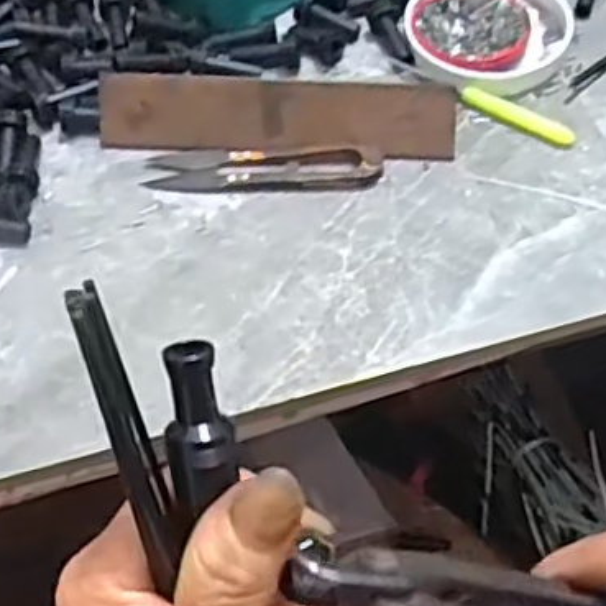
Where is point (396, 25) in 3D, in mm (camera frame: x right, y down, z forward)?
(53, -155, 545)

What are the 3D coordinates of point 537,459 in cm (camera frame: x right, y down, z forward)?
(29.8, 19.8, 119.9)

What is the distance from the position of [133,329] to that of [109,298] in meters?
0.02

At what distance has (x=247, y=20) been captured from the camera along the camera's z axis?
0.55 meters

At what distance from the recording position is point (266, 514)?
234 millimetres

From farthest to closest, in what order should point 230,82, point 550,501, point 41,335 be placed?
point 550,501
point 230,82
point 41,335

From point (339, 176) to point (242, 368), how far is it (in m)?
0.12

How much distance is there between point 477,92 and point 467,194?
6.8cm

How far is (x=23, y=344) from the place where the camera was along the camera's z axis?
44.6cm

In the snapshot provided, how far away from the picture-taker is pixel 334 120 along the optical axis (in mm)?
498

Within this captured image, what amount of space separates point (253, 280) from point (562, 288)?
145 mm

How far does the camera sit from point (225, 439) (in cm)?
25.3

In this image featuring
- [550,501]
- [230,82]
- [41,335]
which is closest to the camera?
[41,335]

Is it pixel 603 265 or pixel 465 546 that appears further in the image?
pixel 465 546

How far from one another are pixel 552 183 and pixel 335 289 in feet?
0.42

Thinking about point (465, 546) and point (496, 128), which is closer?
point (496, 128)

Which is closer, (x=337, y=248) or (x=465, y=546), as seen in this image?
(x=337, y=248)

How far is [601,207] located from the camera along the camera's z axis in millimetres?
475

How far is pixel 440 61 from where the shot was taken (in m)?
0.53

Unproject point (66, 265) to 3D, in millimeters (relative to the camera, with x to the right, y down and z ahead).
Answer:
(-113, -18, 468)

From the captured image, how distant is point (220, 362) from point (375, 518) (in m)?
0.84

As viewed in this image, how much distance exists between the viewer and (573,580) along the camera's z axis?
0.919 ft

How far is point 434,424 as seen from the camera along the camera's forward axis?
49.07 inches
